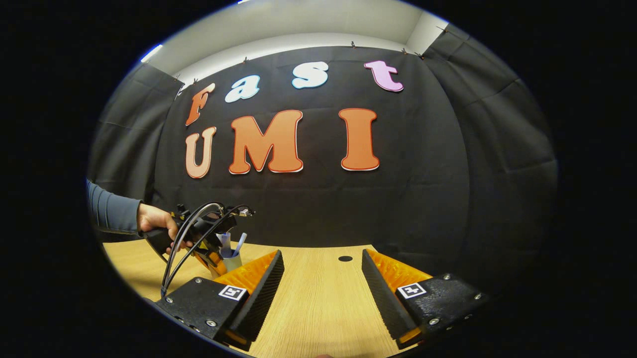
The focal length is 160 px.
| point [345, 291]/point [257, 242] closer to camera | point [345, 291] |
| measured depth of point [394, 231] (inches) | 25.1 |
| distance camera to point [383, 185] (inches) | 24.9 |
